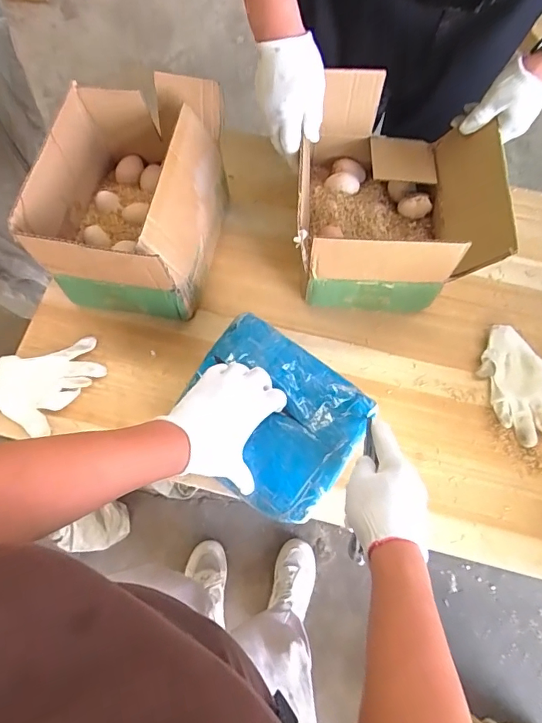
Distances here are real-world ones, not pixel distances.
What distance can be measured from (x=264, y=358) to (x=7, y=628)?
1.311ft

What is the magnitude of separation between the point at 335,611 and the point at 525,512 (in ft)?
2.439

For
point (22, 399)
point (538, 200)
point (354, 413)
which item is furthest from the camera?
point (538, 200)

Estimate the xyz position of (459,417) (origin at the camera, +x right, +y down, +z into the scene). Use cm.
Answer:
(26.1, 7.8, 63.8)

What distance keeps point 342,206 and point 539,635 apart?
120.6 centimetres

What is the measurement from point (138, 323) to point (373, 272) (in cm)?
34.4

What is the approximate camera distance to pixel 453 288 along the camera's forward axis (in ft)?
2.284

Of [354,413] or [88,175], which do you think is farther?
[88,175]

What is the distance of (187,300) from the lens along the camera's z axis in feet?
2.058

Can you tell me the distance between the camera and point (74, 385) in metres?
0.638

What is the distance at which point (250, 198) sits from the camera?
770 millimetres

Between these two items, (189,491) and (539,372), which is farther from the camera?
(189,491)

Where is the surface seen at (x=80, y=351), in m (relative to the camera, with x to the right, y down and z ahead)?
(-0.275, -0.015, 0.665)

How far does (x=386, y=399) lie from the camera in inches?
25.38

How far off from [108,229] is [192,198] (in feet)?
0.484

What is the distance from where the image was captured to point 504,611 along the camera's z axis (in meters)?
1.196

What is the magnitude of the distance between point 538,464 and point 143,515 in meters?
1.002

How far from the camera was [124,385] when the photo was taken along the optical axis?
2.144 feet

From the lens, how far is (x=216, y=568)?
1178 millimetres

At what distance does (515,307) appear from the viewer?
0.696 metres

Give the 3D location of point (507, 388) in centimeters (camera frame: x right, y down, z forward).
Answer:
(32.9, 3.8, 64.1)

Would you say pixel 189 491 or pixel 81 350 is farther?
pixel 189 491

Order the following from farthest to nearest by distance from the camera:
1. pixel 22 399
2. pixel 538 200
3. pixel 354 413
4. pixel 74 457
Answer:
pixel 538 200, pixel 22 399, pixel 354 413, pixel 74 457
